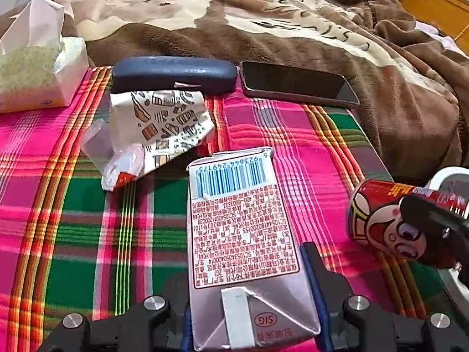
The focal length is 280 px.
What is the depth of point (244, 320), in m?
0.077
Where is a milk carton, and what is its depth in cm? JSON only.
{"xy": [244, 245], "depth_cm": 9.3}
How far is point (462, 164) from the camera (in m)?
0.655
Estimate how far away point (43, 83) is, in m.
0.213
